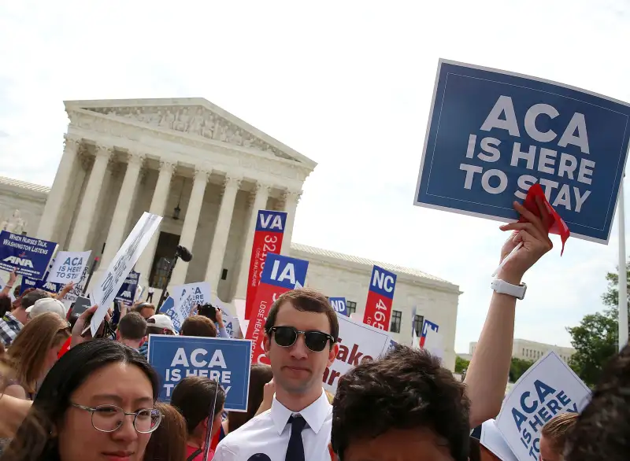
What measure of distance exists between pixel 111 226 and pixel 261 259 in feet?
90.0

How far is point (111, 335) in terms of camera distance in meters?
6.48

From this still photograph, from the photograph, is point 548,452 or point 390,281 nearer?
point 548,452

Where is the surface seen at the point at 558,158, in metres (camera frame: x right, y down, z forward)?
(1.35, -0.40, 2.82)

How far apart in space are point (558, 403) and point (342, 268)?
39.0 m

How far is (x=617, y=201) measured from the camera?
9.74ft

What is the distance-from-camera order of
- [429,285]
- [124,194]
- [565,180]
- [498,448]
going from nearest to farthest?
1. [565,180]
2. [498,448]
3. [124,194]
4. [429,285]

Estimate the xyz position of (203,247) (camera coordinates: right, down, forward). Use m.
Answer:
(-8.76, 1.33, 40.12)

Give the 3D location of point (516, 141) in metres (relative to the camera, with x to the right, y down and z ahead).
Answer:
(1.12, -0.50, 2.85)

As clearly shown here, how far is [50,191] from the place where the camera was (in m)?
35.4

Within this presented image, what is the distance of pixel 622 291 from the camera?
1440 centimetres

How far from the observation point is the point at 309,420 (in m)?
2.52

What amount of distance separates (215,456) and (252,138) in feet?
123

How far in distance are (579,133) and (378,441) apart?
2187 mm

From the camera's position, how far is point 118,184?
39812 mm

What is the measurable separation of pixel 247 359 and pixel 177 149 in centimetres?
3491

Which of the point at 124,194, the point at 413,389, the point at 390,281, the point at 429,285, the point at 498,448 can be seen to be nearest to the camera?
the point at 413,389

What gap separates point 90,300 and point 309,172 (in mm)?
33786

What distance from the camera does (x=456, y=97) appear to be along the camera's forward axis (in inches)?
115

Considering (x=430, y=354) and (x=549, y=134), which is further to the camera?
(x=549, y=134)

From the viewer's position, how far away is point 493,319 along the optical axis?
7.27 ft

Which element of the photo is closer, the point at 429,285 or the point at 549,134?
the point at 549,134

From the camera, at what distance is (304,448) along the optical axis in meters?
2.46
